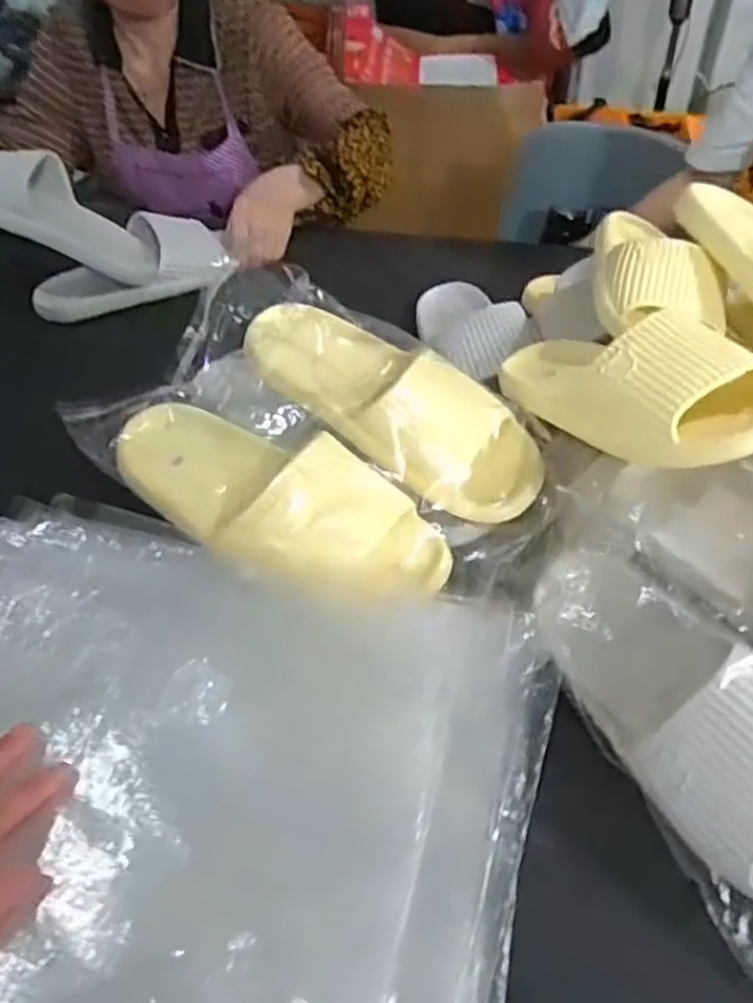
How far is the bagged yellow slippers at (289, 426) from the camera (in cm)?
56.7
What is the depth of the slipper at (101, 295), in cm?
88.3
